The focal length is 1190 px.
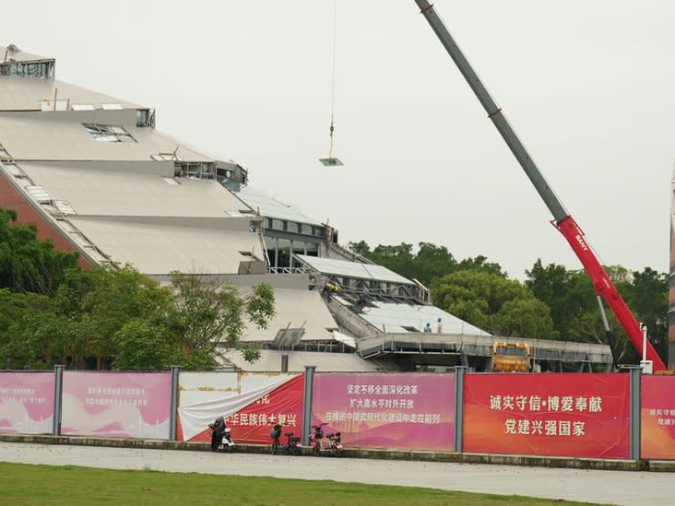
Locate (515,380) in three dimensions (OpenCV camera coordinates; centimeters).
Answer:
(480, 342, 3184)

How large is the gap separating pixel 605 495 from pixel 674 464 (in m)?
8.18

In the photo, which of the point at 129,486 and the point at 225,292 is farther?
the point at 225,292

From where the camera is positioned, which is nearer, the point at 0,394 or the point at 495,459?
the point at 495,459

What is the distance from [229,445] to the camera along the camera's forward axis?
35008mm

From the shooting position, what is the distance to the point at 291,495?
67.5 ft

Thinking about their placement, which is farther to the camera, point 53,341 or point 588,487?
point 53,341

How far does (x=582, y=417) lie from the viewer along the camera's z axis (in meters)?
30.7

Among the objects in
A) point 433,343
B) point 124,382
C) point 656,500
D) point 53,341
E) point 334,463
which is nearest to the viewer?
point 656,500

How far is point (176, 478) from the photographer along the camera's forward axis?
23.4 metres

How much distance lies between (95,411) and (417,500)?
66.6 feet

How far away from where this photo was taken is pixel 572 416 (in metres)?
30.9

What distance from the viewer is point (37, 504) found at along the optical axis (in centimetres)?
1801

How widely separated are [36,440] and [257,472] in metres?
14.2

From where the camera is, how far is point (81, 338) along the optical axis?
1955 inches

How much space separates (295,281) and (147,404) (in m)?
40.4

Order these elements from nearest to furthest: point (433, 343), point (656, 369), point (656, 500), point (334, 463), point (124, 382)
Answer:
point (656, 500) < point (334, 463) < point (124, 382) < point (656, 369) < point (433, 343)

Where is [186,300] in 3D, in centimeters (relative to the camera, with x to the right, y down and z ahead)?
(-680, 216, 5361)

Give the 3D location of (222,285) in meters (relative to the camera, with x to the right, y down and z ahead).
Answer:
(-6.28, 1.77, 65.02)

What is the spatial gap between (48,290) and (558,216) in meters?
26.8

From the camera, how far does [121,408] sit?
3764cm

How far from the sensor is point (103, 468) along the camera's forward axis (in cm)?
2653

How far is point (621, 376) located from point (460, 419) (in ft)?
15.1
